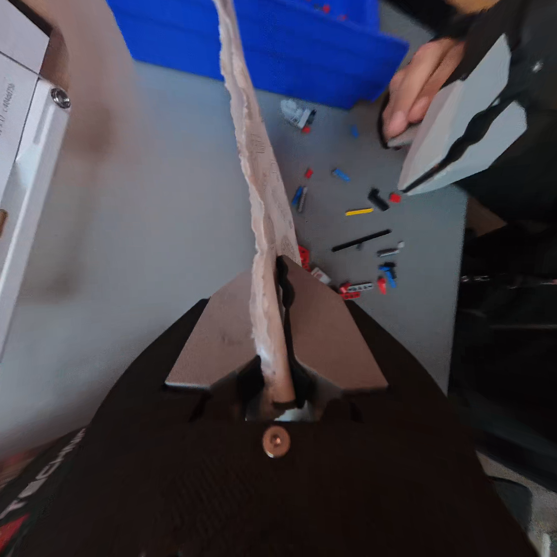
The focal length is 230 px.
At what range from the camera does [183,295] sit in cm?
24.6

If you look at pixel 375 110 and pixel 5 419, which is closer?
pixel 5 419

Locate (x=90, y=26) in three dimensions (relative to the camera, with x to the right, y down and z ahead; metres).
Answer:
(-0.195, -0.262, 0.243)

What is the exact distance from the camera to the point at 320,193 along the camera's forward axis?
0.992 feet

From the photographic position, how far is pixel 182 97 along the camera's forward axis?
0.264 metres

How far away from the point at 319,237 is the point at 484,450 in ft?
1.847

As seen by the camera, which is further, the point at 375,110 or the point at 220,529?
the point at 375,110

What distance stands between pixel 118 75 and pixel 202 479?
35.8cm

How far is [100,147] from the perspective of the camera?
0.236 m

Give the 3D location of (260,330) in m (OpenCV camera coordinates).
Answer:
(-0.006, 0.016, 0.072)

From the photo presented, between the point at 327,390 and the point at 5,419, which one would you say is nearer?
the point at 327,390

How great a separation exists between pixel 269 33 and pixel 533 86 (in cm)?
21.4

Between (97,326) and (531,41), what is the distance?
383 millimetres

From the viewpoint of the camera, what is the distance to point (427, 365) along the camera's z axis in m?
0.325

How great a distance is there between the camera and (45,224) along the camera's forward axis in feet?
0.714

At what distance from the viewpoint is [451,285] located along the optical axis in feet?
1.149

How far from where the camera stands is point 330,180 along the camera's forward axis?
308 millimetres
